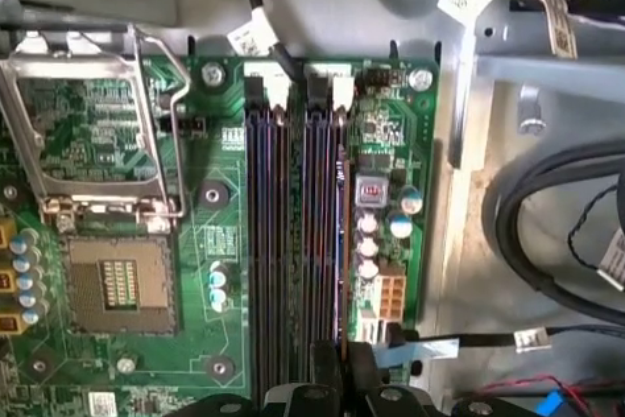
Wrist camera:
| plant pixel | No plant in this image. |
